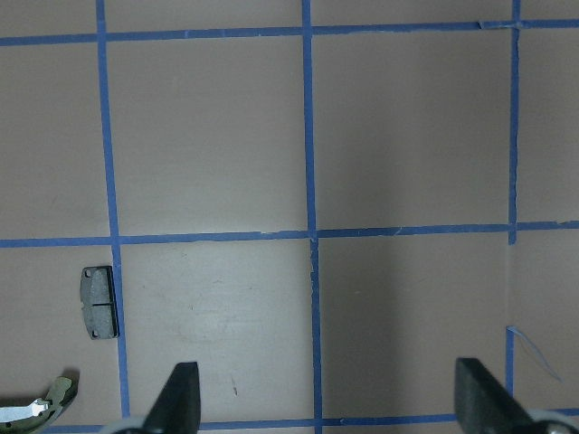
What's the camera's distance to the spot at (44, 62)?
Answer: 490 millimeters
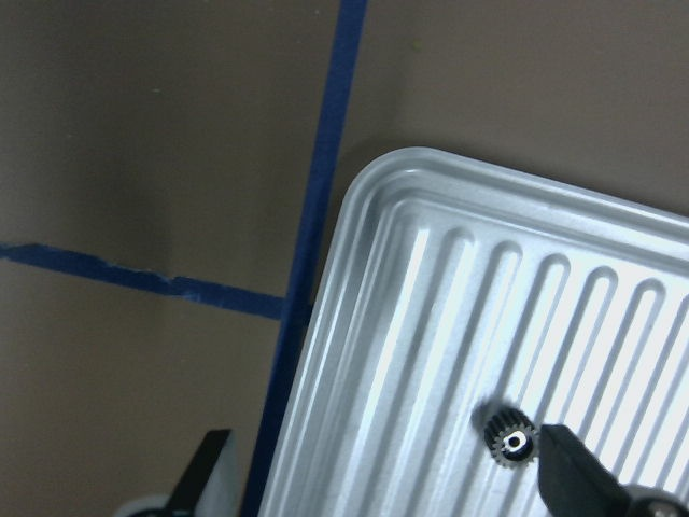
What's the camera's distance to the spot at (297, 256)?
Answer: 206 millimeters
